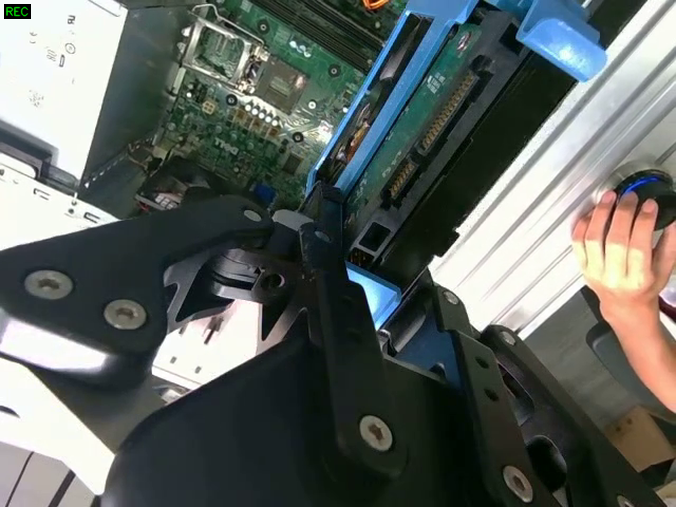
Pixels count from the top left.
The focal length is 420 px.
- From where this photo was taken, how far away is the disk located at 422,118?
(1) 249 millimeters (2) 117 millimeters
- (2) 117 millimeters
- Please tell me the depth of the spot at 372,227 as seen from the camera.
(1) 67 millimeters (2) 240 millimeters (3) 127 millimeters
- (3) 127 millimeters
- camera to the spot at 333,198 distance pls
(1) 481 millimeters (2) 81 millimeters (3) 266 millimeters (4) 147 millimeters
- (4) 147 millimeters
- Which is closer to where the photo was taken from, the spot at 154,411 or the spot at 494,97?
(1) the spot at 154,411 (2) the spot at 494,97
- (1) the spot at 154,411
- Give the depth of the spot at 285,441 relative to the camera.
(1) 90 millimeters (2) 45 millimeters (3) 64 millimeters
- (3) 64 millimeters
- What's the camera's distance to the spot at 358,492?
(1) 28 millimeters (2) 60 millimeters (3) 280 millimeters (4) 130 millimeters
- (2) 60 millimeters
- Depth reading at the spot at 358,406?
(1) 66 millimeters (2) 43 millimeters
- (1) 66 millimeters
